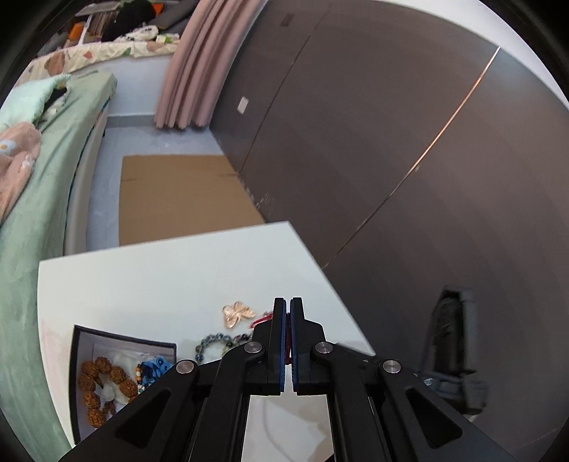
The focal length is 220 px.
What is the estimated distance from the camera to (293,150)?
85.4 cm

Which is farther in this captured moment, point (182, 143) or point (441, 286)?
point (182, 143)

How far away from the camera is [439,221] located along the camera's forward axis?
1.585 ft

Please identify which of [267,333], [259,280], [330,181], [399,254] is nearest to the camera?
[267,333]

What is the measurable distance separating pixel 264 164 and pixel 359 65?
0.637 metres

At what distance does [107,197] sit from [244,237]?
2.806ft

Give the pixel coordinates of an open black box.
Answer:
[76,384]

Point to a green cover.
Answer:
[39, 199]

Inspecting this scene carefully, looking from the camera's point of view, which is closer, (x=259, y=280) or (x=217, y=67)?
(x=259, y=280)

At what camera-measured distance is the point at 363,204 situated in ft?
2.167

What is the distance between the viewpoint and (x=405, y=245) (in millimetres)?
574

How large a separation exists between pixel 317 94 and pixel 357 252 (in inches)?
24.59

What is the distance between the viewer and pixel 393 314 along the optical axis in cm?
62.6

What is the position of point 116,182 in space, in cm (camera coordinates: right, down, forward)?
(-82.1, -31.1, 78.9)

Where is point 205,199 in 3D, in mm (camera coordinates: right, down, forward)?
(-388, -229, 987)

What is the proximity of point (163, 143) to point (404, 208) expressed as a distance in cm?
138.6

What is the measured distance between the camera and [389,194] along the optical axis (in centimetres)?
58.7

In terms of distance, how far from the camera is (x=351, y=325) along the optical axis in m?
0.325

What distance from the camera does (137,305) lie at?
20.6cm
